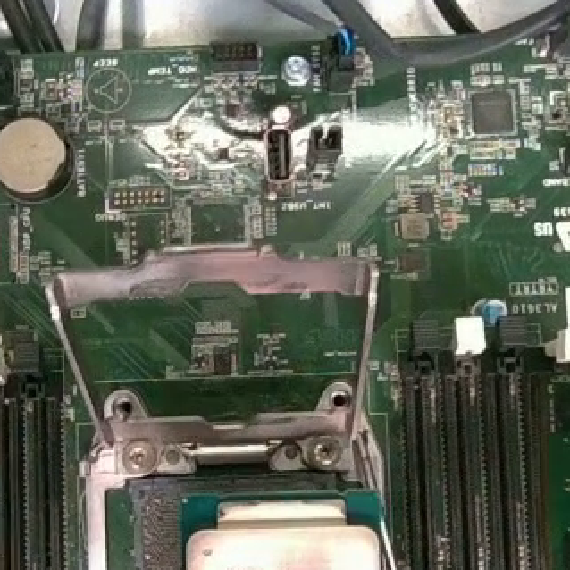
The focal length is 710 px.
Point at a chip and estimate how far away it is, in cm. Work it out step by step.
Location: (492, 108)
Opposite edges: (470, 112), (515, 112)
Size in pixels = 515 - 470 = 45 px
True size ≈ 1.2 cm
Depth = focal length × true size / size in pixels = 710 × 1.2 / 45 = 18.9 cm
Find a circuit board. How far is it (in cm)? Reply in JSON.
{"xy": [528, 192], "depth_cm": 18.5}
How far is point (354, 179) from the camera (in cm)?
18.7
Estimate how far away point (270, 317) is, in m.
0.185
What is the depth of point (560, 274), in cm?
18.4
